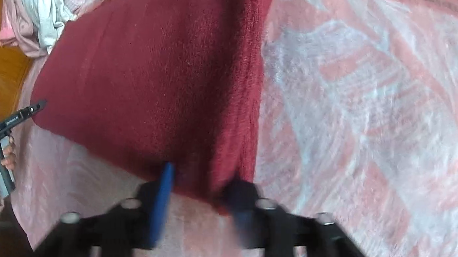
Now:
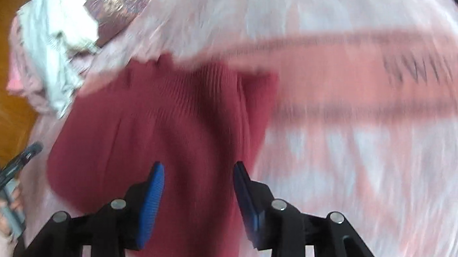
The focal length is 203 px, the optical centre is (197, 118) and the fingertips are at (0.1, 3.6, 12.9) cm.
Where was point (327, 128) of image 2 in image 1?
out of view
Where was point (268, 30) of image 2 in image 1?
out of view
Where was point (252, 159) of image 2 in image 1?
[266, 8]
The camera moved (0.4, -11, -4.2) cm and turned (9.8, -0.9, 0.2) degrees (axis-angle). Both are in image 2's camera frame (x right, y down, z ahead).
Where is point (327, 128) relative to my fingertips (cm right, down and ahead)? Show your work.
Same point in image 1: out of view, so can't triangulate
Depth ≈ 18.2 cm
Right of the camera ≈ 13.7 cm
Down from the camera ≈ 1.0 cm
Offset = (right, down, depth) − fingertips = (13.7, 1.0, 18.2) − (0.1, 3.6, 12.9) = (13.6, -2.6, 5.3) cm
Between the fingers? no
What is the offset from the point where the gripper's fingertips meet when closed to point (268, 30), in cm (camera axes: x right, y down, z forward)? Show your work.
Same point in image 1: out of view, so can't triangulate
Depth ≈ 28.2 cm
Right of the camera ≈ 11.2 cm
Down from the camera ≈ -13.9 cm
Offset = (right, down, depth) − fingertips = (11.2, -13.9, 28.2) − (0.1, 3.6, 12.9) = (11.1, -17.5, 15.3) cm
Between the fingers? no
